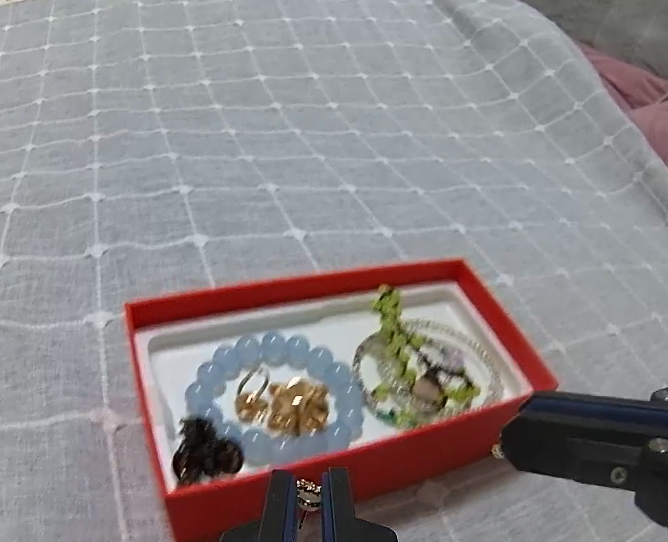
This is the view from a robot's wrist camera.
Q1. Need the closer of the point at 503,526 and the point at 309,98 to the camera.
A1. Going with the point at 503,526.

Q2. how far is the point at 297,363 from the point at 470,61 in real life
Use cm.
A2. Around 67.9 centimetres, point to point.

Q3. depth from camera for the point at 84,359
Use cm.
A3. Around 23.8 centimetres.

Q4. Hey, which is nearer the camera, the point at 470,61 or the point at 170,476?
A4. The point at 170,476 sits closer.

